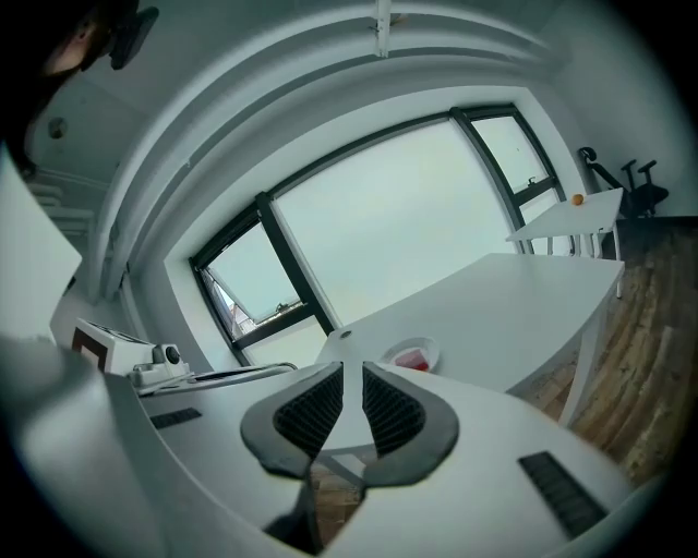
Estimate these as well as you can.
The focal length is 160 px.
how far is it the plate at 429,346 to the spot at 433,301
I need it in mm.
roughly 246 millimetres
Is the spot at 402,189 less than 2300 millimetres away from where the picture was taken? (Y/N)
Y
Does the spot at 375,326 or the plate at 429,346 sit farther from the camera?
the spot at 375,326
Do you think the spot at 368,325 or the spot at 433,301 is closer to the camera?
the spot at 433,301
